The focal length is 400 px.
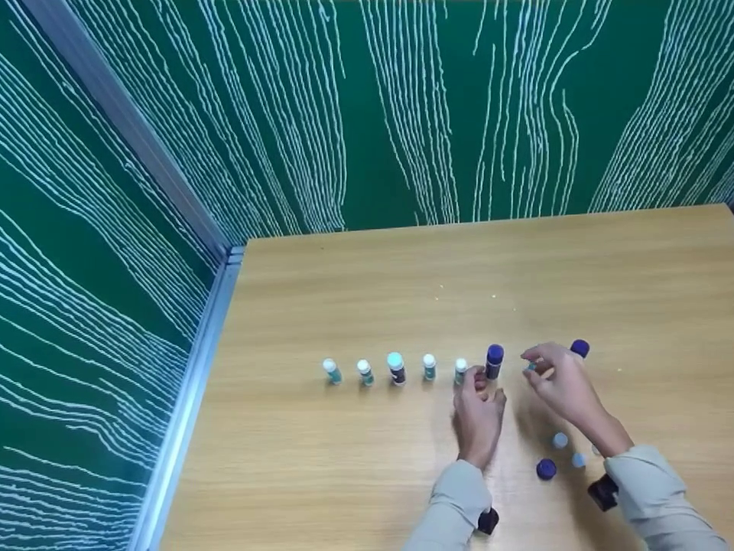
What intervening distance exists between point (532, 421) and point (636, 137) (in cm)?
55.6

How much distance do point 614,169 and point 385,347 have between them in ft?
1.936

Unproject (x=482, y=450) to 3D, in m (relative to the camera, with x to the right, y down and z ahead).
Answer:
(0.162, 0.245, 0.554)

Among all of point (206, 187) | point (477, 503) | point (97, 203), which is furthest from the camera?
point (206, 187)

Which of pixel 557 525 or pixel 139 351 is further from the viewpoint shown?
pixel 139 351

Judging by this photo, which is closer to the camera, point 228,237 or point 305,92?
point 305,92

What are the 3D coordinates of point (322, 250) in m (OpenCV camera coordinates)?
(-0.102, -0.059, 0.949)

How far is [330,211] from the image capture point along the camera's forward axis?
3.054 ft

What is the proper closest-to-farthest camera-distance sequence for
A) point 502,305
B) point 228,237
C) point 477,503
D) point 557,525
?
point 477,503, point 557,525, point 502,305, point 228,237

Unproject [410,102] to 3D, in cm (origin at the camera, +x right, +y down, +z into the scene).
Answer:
(7.7, -29.9, 69.6)

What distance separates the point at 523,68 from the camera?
2.089 ft

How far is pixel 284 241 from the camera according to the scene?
997mm

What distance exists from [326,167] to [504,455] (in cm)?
62.2

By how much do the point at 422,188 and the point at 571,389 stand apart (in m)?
0.510

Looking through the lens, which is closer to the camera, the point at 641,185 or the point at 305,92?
the point at 305,92

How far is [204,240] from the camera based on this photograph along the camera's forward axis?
98.8cm

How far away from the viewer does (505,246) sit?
864mm

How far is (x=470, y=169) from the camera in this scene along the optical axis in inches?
31.99

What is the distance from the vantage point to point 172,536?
2.140 ft

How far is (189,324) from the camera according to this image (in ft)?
3.049

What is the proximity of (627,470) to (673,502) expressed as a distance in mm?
46

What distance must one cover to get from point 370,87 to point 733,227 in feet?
2.568

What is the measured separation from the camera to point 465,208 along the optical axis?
90.0cm
